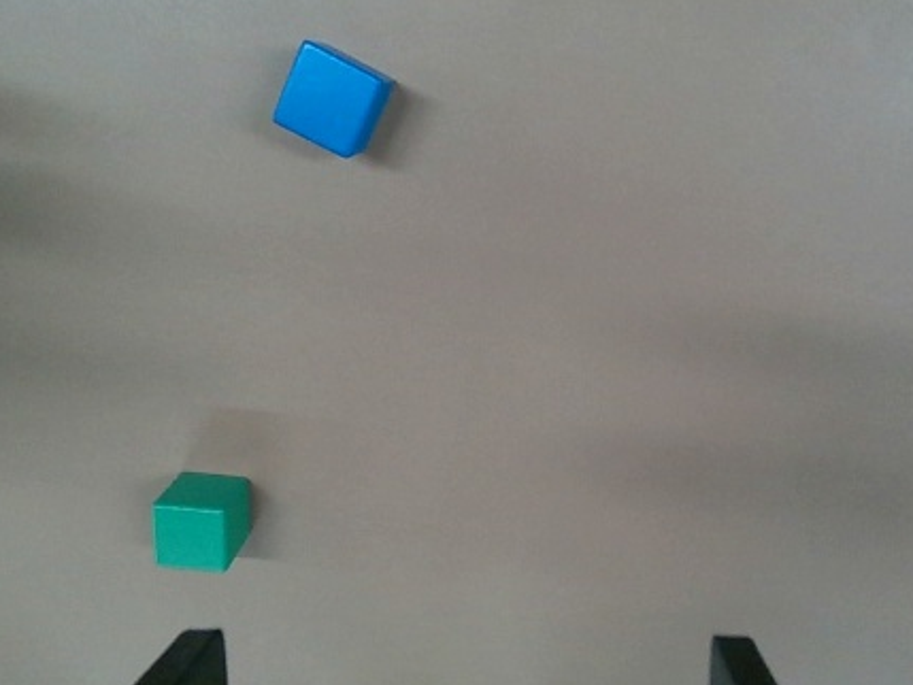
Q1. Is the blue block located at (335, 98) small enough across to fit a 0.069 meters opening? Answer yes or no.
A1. yes

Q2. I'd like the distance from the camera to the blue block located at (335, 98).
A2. 0.467 meters

